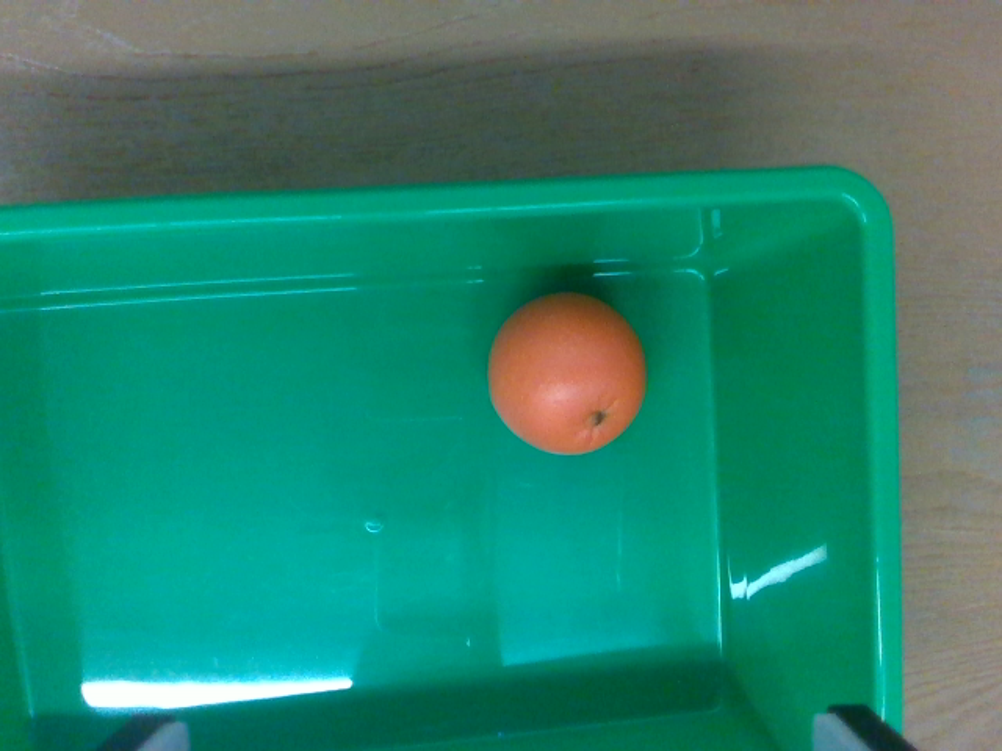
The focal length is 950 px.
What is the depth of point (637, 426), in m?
0.474
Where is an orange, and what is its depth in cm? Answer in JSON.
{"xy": [567, 373], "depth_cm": 40.0}
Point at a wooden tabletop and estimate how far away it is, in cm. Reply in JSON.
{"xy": [470, 86], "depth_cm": 45.4}
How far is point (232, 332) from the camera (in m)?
0.451
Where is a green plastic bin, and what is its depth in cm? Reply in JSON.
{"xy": [807, 391], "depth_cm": 39.3}
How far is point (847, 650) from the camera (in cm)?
38.2
